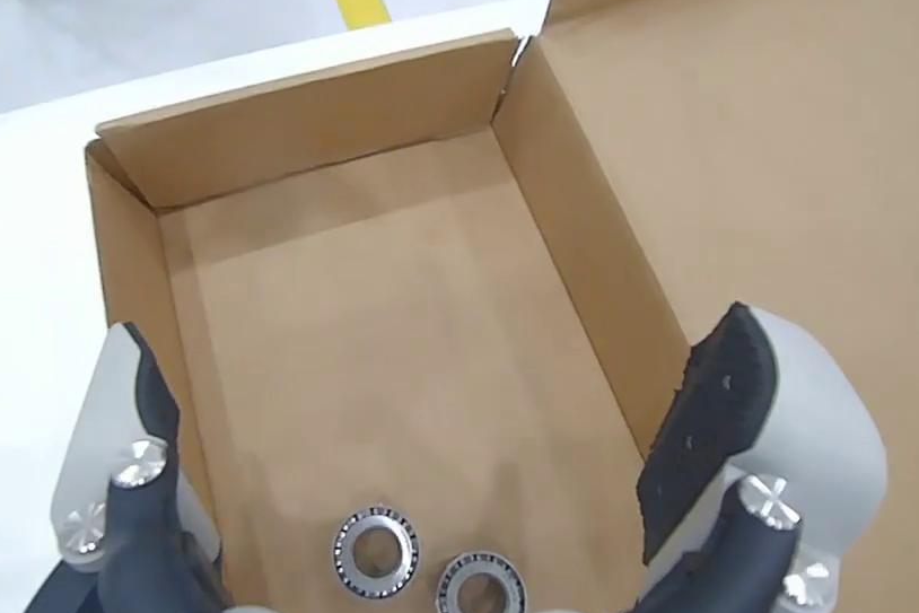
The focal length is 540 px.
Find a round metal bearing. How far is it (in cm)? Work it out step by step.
Position in the image: (373, 574)
Edges: (344, 584), (408, 520)
Span in the image = √((408 - 344)² + (584 - 520)²) = 91 px
True span ≈ 3.6 cm
Depth = focal length × true span / span in the image = 540 × 3.6 / 91 = 21.4 cm
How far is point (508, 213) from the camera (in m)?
0.299
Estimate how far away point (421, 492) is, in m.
0.247
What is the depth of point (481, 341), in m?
0.273
